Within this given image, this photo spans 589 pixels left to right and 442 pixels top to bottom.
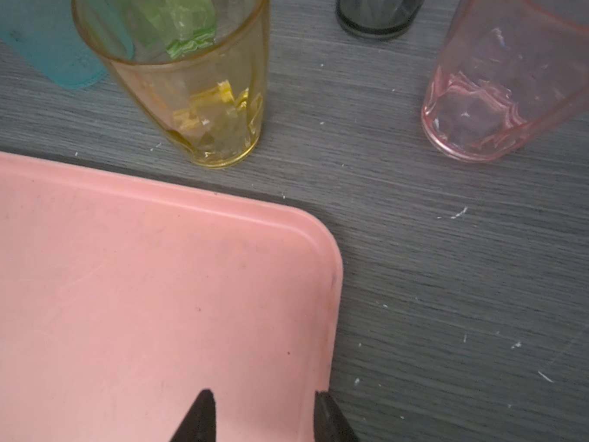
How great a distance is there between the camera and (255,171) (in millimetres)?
193

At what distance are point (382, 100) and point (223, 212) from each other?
131mm

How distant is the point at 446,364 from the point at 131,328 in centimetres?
17.4

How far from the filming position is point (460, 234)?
18.1 centimetres

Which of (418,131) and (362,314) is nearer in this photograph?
(362,314)

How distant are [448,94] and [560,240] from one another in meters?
0.102

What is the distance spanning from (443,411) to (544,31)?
0.516 feet

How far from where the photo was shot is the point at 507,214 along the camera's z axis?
0.186 metres

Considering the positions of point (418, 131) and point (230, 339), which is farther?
point (418, 131)

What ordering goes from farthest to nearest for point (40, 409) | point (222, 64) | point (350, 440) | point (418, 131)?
1. point (418, 131)
2. point (40, 409)
3. point (222, 64)
4. point (350, 440)

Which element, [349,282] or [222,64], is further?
[349,282]

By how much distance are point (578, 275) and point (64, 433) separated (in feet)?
0.958

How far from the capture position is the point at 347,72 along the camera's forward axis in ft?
0.719

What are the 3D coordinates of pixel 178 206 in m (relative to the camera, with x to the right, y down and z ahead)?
(-0.075, -0.009, 0.182)

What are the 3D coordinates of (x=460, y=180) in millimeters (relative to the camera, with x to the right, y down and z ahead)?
(101, -23, 192)

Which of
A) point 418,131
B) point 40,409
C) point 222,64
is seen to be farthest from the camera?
point 418,131

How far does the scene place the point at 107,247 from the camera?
173mm

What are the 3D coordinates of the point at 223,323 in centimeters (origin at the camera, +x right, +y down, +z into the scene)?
(-4.1, 5.5, 16.0)

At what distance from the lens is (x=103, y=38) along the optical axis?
0.398 ft

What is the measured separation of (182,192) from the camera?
178mm

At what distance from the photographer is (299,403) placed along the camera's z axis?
148 mm

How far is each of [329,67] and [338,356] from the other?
0.603 ft

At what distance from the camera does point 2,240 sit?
173 mm
